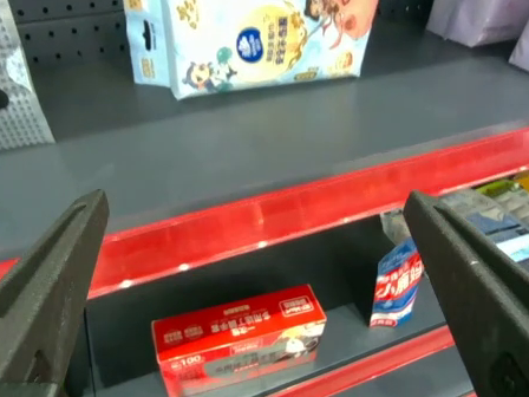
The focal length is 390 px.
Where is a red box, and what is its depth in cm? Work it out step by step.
Pixel: (236, 343)
Edges: (157, 363), (324, 313)
Apparent span = sqrt((324 - 157)^2 + (363 - 313)^2) = 174 px
Actual span ≈ 23.9 cm
Depth = focal length * actual span / apparent span = 390 * 23.9 / 174 = 53.6 cm
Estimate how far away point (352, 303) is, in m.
0.702
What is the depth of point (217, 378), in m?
0.566
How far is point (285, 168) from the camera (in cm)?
30.0
